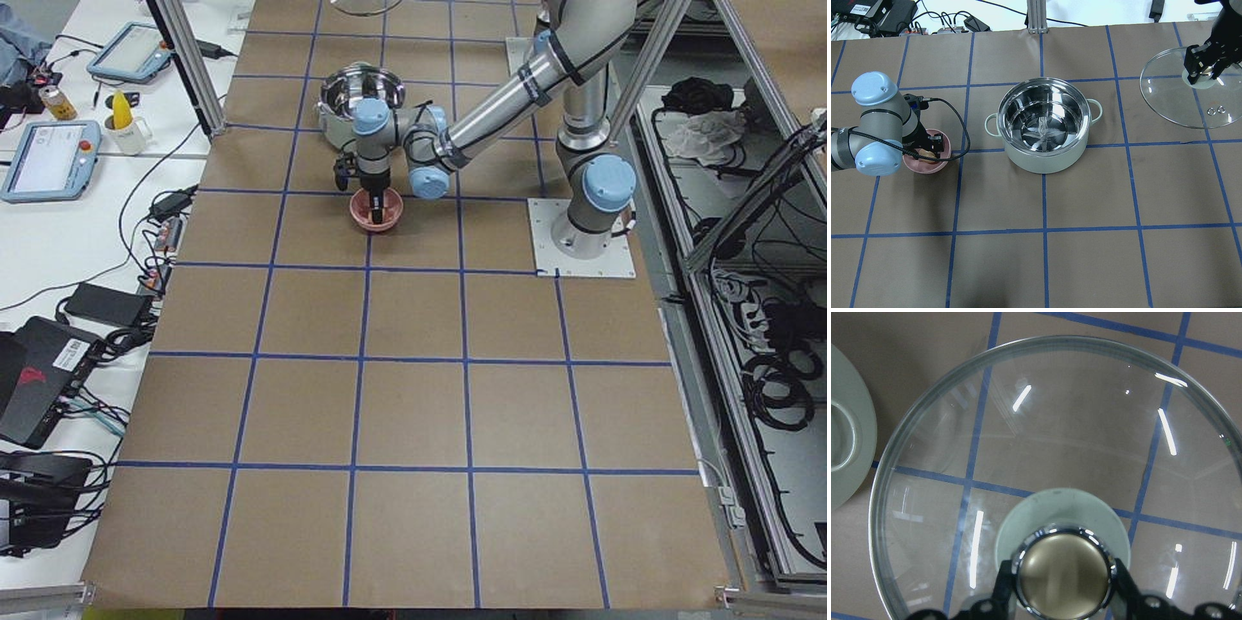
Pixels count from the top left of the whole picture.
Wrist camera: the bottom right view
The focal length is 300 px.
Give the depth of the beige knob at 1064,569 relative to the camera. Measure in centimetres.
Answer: That's 13.8 centimetres.
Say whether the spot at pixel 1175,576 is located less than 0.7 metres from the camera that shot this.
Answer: yes
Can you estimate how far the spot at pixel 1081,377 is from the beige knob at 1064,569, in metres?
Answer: 0.253 metres or so.
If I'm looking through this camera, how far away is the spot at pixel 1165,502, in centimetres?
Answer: Roughly 41.3 centimetres from the viewpoint.
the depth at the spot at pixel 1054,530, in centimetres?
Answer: Close to 14.3 centimetres.
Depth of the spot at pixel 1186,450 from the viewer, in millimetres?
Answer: 395 millimetres.
